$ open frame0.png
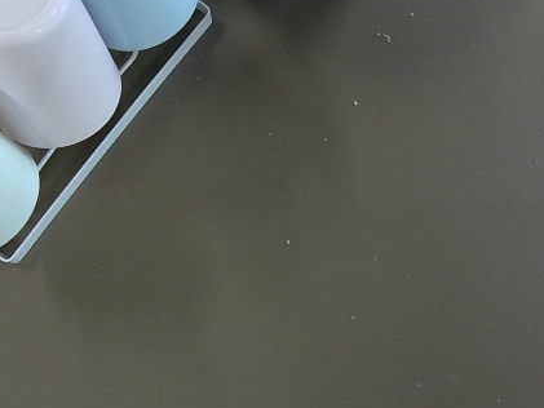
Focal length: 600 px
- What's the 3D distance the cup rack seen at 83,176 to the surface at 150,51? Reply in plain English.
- Straight-line distance, the cup rack seen at 83,176 to the surface at 150,51: 10.2 cm.
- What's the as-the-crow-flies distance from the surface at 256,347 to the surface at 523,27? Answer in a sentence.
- The actual distance between the surface at 256,347 and the surface at 523,27 is close to 29.8 cm.
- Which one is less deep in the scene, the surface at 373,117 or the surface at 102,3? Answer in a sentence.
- Checking the surface at 373,117 against the surface at 102,3, the one with less depth is the surface at 102,3.
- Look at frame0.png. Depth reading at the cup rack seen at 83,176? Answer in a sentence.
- In camera coordinates, the cup rack seen at 83,176 has a depth of 41.8 cm.
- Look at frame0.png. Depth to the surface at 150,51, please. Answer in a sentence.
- The surface at 150,51 lies at roughly 43.2 cm from the camera.
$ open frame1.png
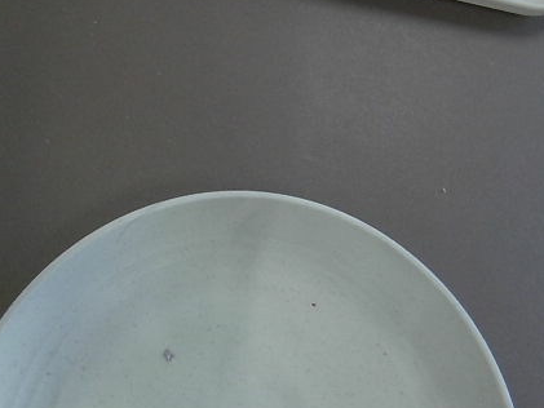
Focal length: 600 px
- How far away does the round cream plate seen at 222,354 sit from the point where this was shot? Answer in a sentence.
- The depth at the round cream plate seen at 222,354 is 23.8 cm.
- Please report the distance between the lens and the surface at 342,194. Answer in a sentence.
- The camera is separated from the surface at 342,194 by 27.2 cm.
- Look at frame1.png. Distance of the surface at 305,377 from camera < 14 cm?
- No.
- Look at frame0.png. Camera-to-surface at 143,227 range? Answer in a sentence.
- The surface at 143,227 lies at roughly 41.5 cm from the camera.
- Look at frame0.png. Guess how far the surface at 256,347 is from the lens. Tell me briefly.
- The depth at the surface at 256,347 is 40.1 cm.
